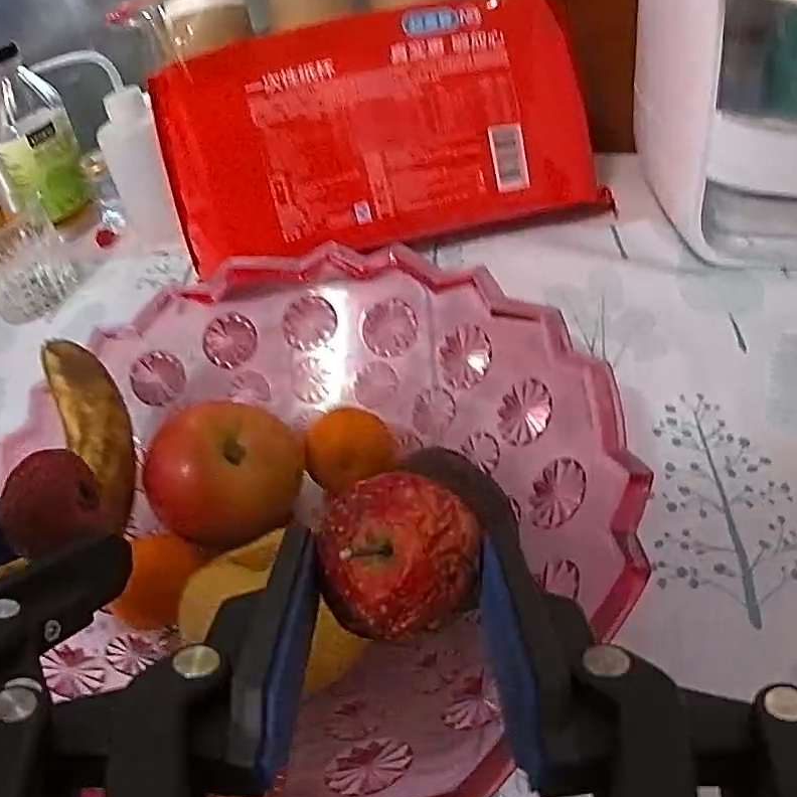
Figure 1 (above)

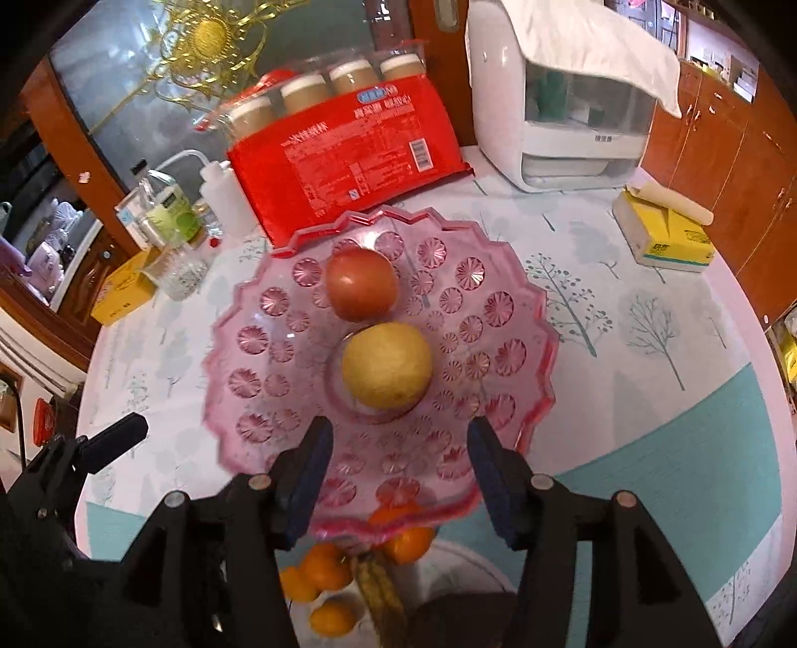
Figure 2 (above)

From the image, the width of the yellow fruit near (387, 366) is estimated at 67 mm.
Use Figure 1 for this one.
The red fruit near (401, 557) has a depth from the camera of 105 mm.
